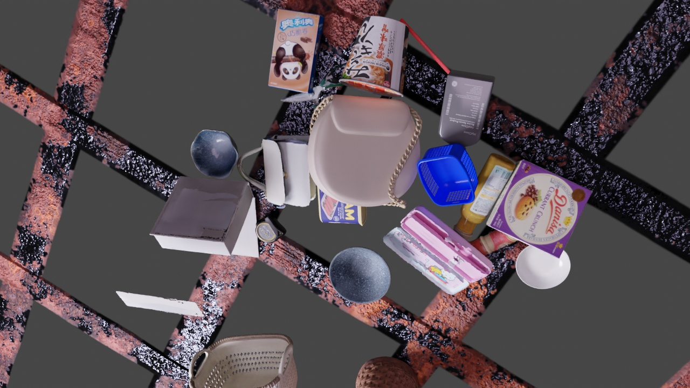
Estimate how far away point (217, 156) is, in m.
1.05
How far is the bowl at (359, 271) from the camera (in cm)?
109.4
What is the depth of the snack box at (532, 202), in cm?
95.5
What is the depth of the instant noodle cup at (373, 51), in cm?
91.7
